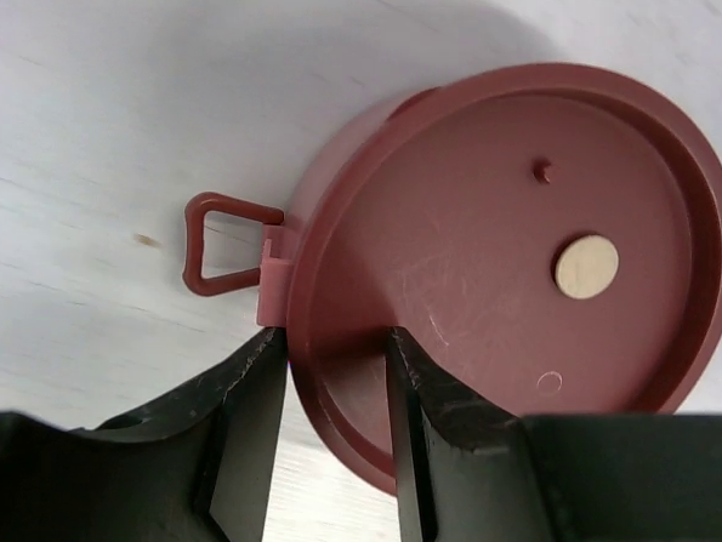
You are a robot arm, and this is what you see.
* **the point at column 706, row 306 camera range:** 16.2 centimeters
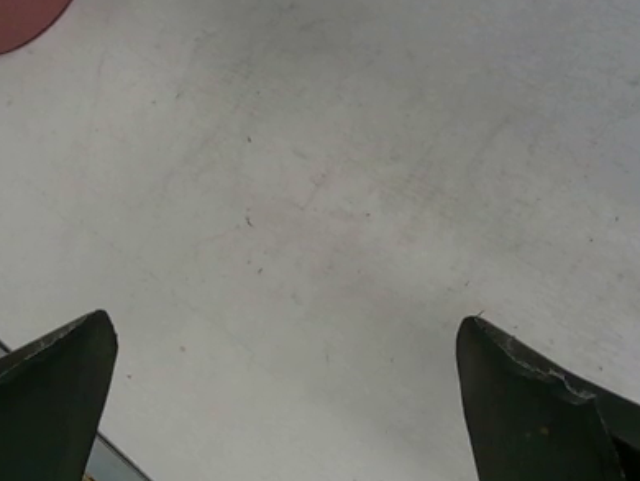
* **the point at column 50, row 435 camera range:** 11.2 centimeters
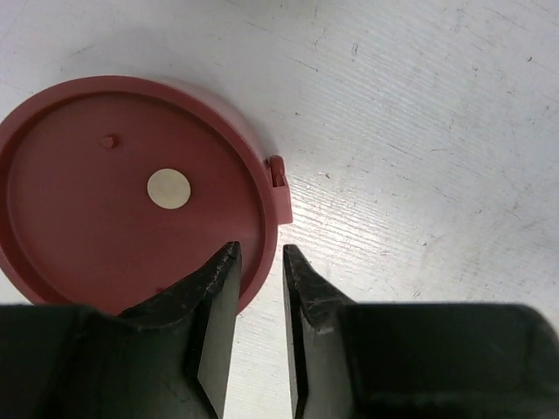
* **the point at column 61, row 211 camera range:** 17.5 centimeters
